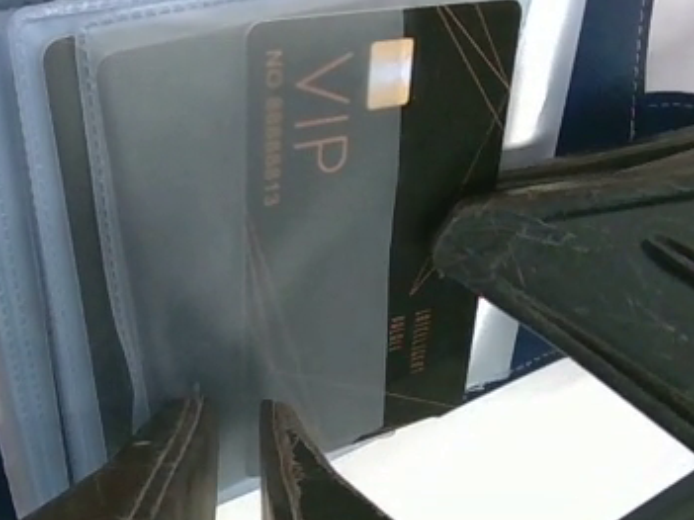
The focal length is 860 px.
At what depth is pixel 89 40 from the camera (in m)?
0.117

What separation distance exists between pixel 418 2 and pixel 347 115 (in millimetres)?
24

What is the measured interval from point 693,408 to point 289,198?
0.258 feet

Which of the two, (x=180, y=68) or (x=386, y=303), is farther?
(x=386, y=303)

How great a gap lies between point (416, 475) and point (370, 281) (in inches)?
2.71

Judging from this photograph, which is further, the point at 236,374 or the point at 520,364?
the point at 520,364

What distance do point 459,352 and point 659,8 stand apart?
0.088 metres

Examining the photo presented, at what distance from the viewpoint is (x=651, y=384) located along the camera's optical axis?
0.506 ft

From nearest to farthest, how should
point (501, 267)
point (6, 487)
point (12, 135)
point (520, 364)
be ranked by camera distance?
point (12, 135)
point (6, 487)
point (501, 267)
point (520, 364)

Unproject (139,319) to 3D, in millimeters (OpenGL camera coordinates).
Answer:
(-33, -10, -135)

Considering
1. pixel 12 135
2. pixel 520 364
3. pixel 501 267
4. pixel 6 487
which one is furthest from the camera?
pixel 520 364

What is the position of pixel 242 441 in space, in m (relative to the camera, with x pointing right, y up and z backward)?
(-0.020, -0.034, -0.156)

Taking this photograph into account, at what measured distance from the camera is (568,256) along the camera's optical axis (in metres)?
0.155

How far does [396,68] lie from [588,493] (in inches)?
6.33

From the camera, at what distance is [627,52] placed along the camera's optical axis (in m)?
0.193

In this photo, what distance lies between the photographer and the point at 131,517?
0.087 meters

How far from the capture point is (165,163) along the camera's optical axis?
5.06 inches

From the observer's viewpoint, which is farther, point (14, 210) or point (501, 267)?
point (501, 267)

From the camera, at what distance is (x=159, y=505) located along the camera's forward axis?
92 millimetres

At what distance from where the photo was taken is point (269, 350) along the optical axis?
15.3 centimetres

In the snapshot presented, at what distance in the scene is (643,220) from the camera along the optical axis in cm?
15.0

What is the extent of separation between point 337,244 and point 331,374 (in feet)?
0.089

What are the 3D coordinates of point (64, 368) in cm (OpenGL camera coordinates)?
(-4.4, -1.7, -13.0)
